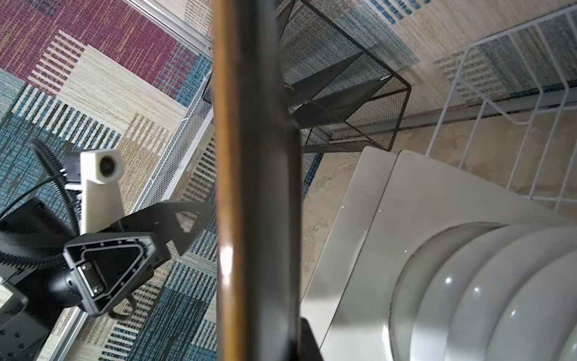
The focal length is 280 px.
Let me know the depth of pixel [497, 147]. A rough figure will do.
17 inches

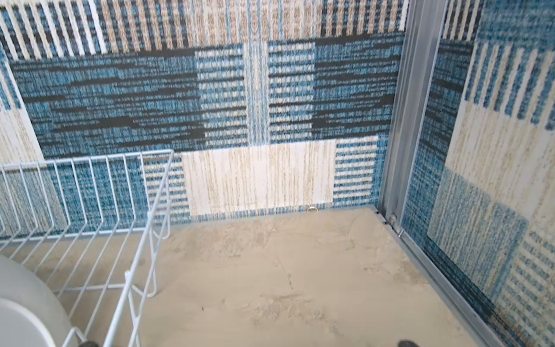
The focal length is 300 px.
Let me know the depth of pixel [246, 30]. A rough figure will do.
17 inches

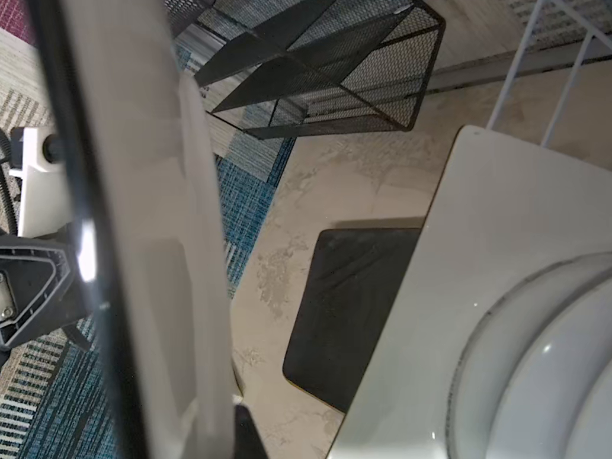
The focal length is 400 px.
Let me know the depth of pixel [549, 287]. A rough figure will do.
8 inches

